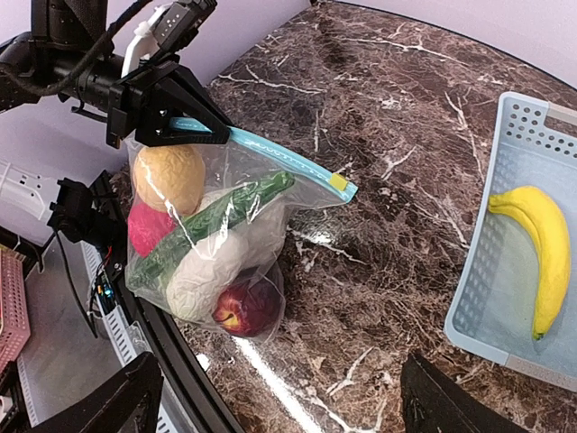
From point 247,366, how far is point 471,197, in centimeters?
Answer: 34.4 centimeters
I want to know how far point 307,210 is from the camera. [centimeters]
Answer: 40.7 centimeters
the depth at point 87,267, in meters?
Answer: 0.530 meters
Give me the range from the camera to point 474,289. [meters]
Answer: 0.284 meters
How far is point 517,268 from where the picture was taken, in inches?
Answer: 10.7 inches
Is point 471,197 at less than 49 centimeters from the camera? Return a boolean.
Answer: true
